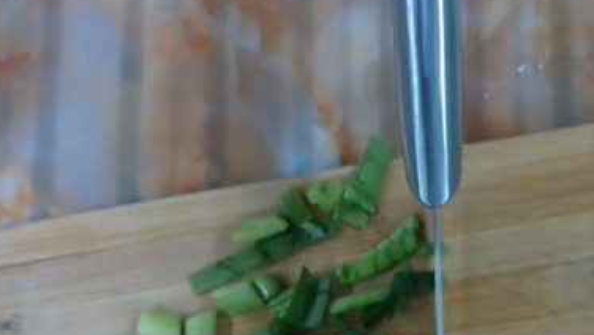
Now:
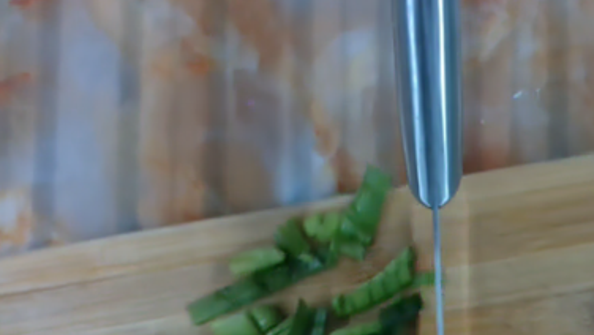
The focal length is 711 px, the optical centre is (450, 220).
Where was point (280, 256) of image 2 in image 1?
[282, 226]
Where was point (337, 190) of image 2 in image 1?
[339, 162]
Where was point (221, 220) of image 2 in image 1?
[223, 191]
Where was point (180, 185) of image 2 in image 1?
[183, 160]
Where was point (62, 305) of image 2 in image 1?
[59, 278]
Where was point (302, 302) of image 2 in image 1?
[305, 271]
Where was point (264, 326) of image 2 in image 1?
[267, 295]
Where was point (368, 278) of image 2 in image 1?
[373, 247]
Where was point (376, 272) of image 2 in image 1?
[381, 240]
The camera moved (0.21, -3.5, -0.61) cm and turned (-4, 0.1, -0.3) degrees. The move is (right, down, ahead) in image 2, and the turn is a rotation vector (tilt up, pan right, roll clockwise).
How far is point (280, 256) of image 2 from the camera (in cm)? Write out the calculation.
Match in image 1: (282, 226)
Lens distortion: small
Corrected for the turn = (282, 226) rotated by (4, -0.1, 0.3) degrees = (280, 175)
Disparity in y = 175 − 256 = -81 px
Pixels from centre = 175 − 220 = -45 px
Depth = (focal length × move down − pixels from centre × move ahead) ÷ disparity = (711 × (-3.5) − (-45) × (-0.61)) ÷ (-81) = (-2488.5 − 27.45) ÷ (-81) = -2515.95 ÷ (-81) = 31.1 cm
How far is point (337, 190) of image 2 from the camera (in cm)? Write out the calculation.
Match in image 1: (339, 162)
Lens distortion: small
Corrected for the turn = (339, 162) rotated by (4, -0.1, 0.3) degrees = (337, 111)
Disparity in y = 111 − 190 = -79 px
Pixels from centre = 111 − 220 = -109 px
Depth = (focal length × move down − pixels from centre × move ahead) ÷ disparity = (711 × (-3.5) − (-109) × (-0.61)) ÷ (-79) = (-2488.5 − 66.49) ÷ (-79) = -2554.99 ÷ (-79) = 32.3 cm
